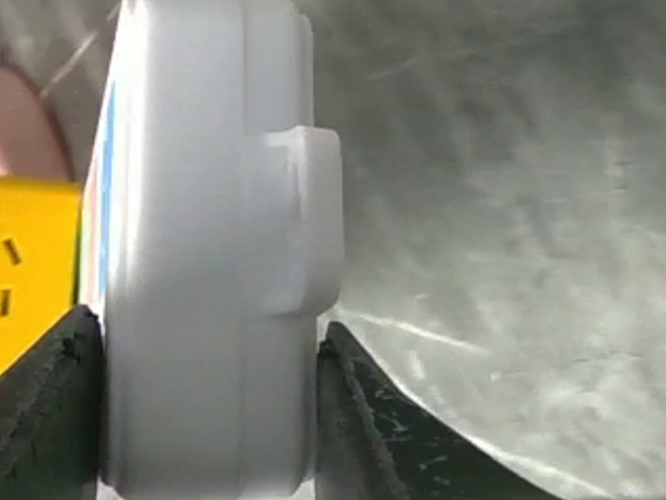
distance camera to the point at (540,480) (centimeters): 23.8
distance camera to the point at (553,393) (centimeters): 22.2
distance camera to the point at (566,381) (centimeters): 21.7
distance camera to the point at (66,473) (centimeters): 11.0
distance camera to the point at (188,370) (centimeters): 12.5
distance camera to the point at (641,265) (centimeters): 18.8
